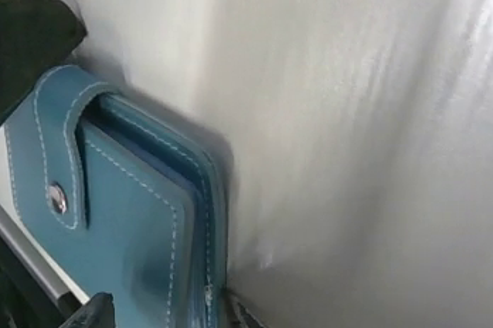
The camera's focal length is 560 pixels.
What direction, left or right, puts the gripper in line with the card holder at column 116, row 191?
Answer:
Left.
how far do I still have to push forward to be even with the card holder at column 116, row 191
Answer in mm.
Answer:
Approximately 22 millimeters.
